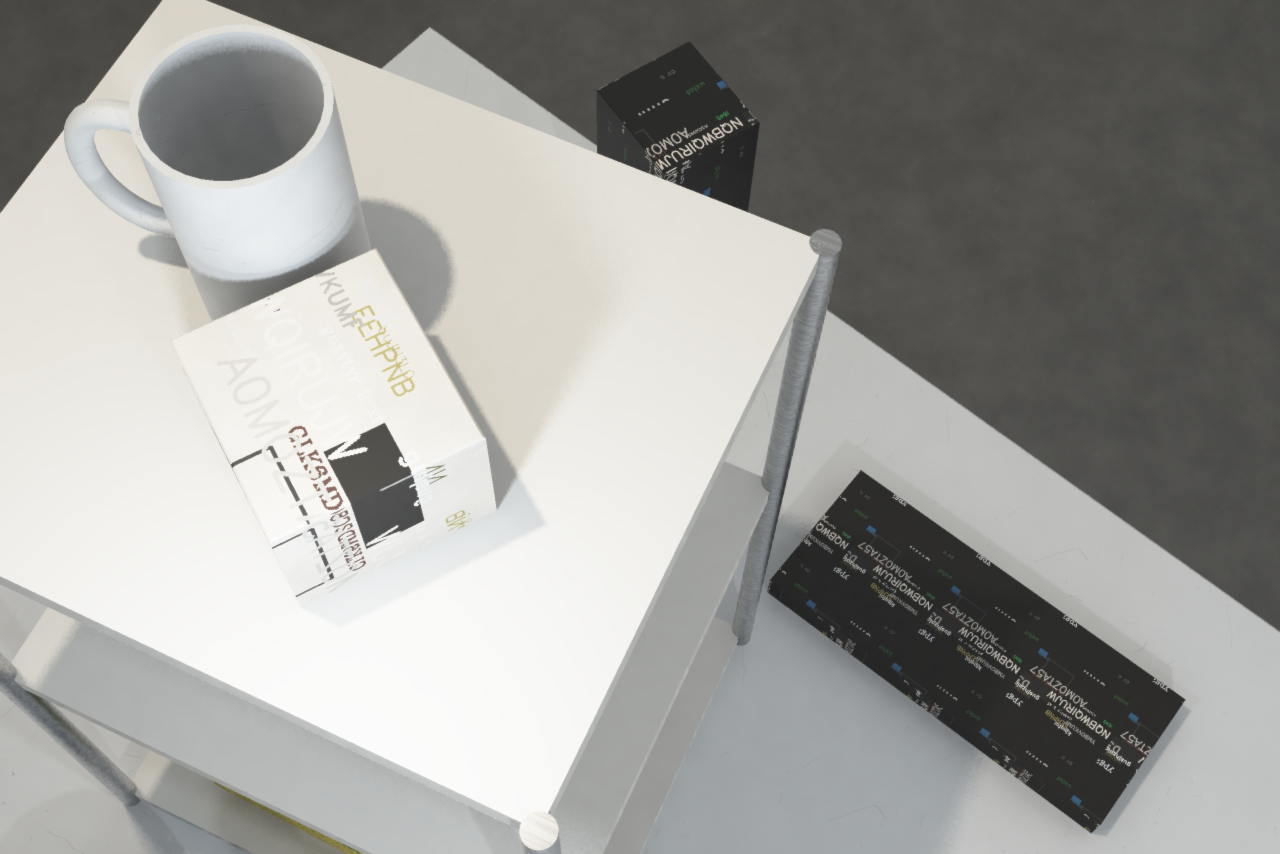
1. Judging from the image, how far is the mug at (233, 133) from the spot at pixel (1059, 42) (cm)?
166
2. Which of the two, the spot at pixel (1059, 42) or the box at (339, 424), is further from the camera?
spot at pixel (1059, 42)
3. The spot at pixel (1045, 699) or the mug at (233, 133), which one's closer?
mug at (233, 133)
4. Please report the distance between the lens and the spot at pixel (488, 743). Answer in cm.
55
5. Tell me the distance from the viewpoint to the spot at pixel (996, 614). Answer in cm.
104
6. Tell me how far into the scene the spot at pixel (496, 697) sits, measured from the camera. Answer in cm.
56
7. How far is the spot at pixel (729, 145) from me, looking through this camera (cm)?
99
